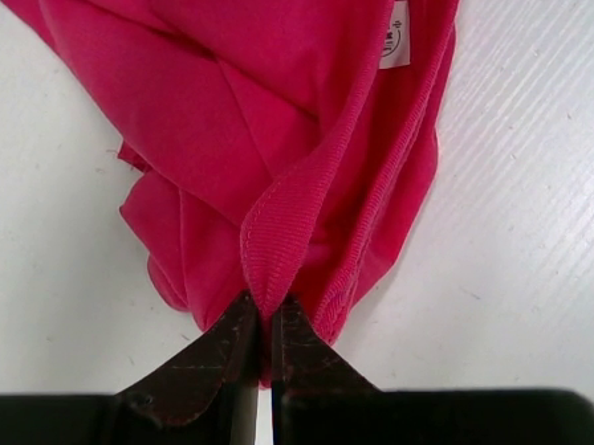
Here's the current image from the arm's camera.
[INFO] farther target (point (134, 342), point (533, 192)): point (134, 342)
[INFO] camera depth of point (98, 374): 9.9 in
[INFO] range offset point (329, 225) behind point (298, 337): 3.5 in
